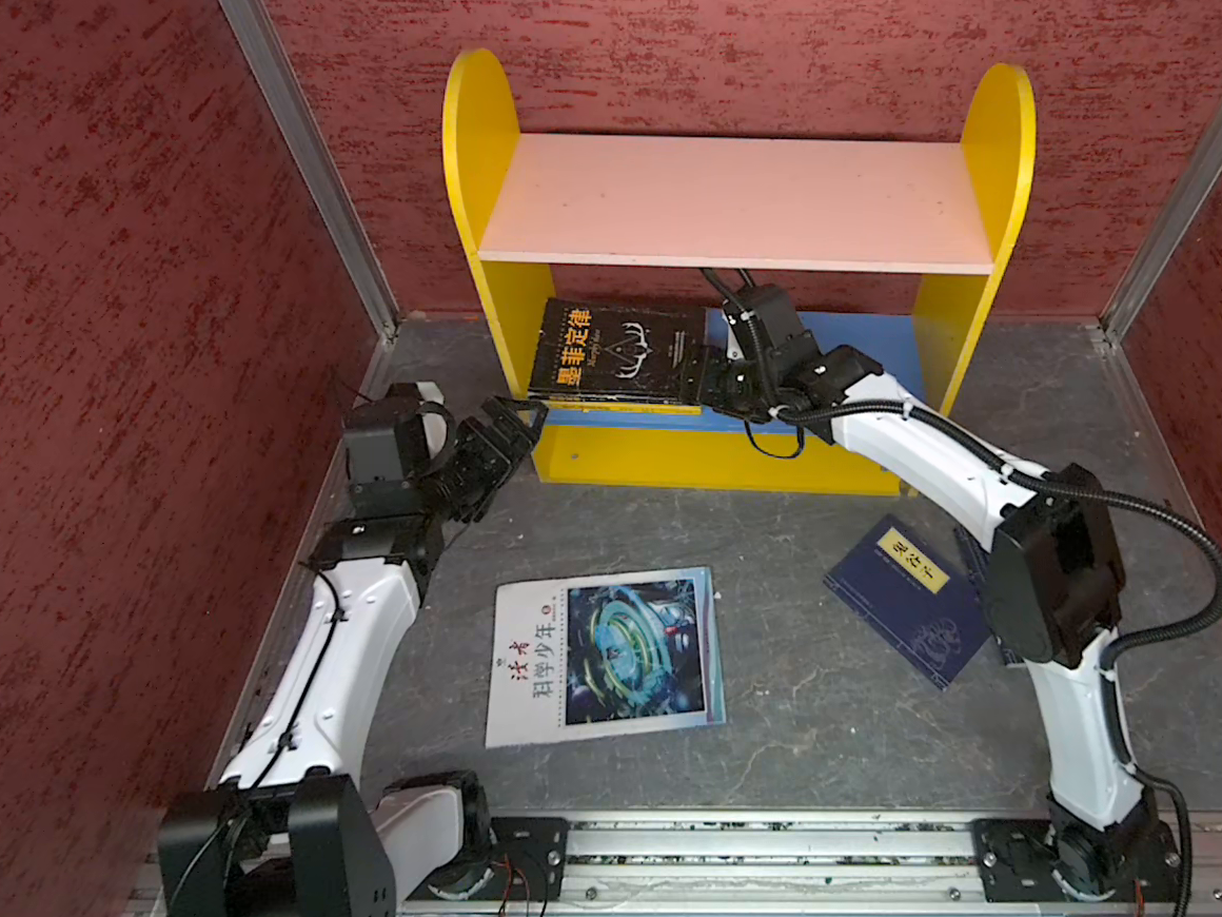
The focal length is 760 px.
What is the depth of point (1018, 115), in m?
0.666
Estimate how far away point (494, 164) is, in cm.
82.5
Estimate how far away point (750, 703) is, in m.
0.856
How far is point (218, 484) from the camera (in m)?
0.861
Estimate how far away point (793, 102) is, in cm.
98.5
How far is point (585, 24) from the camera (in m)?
0.909
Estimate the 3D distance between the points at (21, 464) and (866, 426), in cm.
68.4
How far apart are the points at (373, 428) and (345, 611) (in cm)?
15.5
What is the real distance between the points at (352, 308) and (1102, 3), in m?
1.121
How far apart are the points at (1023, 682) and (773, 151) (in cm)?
66.8
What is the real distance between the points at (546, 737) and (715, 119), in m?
0.777
